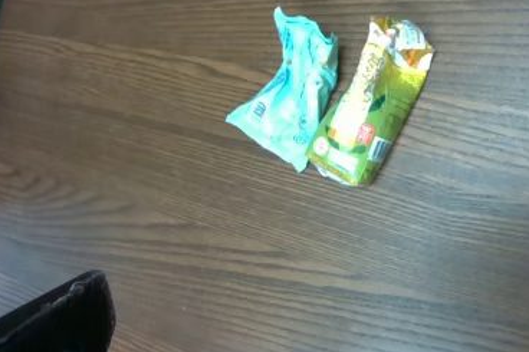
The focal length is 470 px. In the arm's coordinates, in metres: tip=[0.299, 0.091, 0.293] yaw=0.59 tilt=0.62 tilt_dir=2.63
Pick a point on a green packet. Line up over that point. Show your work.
Green packet: at (357, 134)
Spot straight below the gripper: (451, 210)
Offset right in the image ~ -0.068 m
Offset up in the image ~ 0.061 m
Image right, in the arm's axes = (cos(yaw), sin(yaw)) = (cos(0.59), sin(0.59)) = (0.831, 0.556)
Image up, in the arm's axes = (-sin(yaw), cos(yaw)) = (-0.556, 0.831)
Move = offset right * image right + offset up * image up = -0.068 * (0.831, 0.556) + 0.061 * (-0.556, 0.831) = (-0.090, 0.013) m
Goal = tip + move = (0.299, 0.091) + (-0.090, 0.013) = (0.209, 0.104) m
Length of the move = sqrt((-0.090)**2 + 0.013**2) = 0.091 m
Lined up before moving (within 0.02 m)? 0.091 >= 0.02, so no
